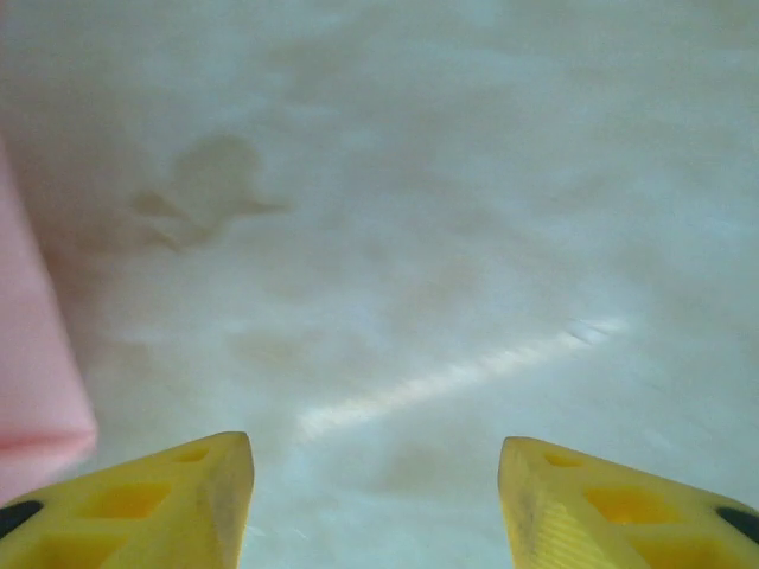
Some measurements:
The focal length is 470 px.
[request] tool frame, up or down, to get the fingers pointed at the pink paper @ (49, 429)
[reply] down
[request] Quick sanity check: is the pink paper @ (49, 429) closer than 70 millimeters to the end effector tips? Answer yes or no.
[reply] no
